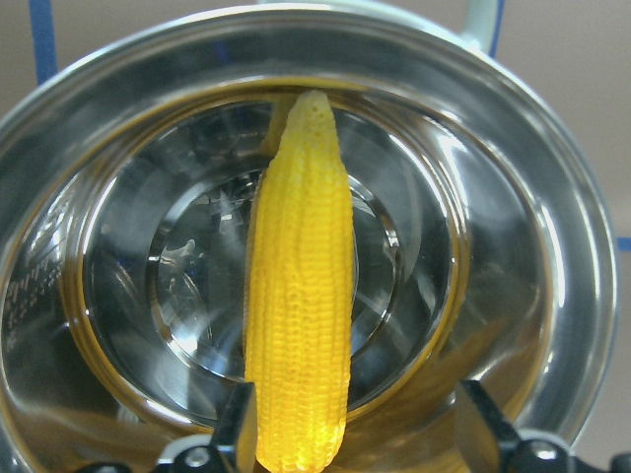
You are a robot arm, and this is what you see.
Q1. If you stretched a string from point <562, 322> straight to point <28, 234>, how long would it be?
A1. 19.2 cm

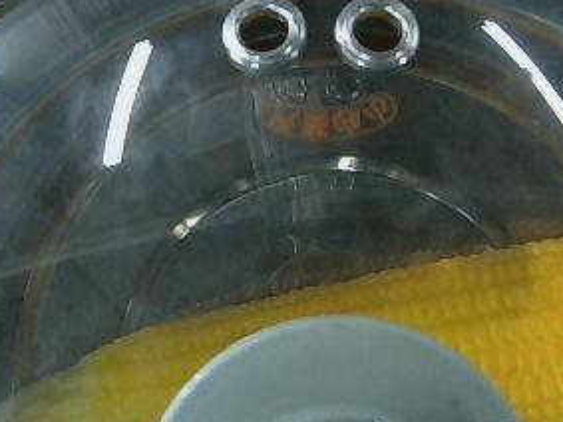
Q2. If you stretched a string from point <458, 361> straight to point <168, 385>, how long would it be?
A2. 10.4 cm

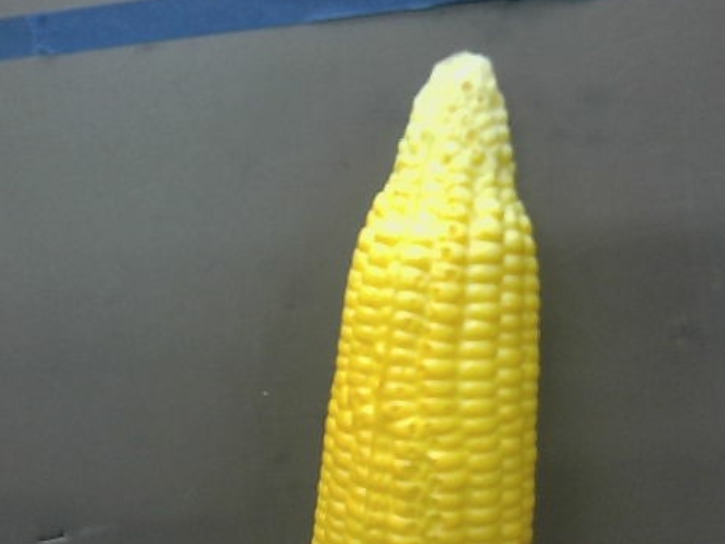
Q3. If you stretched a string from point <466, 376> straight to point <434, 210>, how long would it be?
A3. 3.3 cm

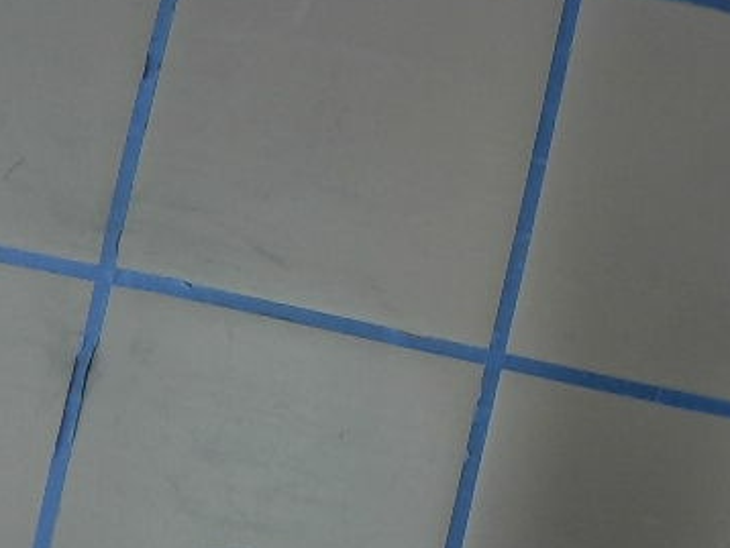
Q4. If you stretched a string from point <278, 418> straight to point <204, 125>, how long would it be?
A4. 18.2 cm

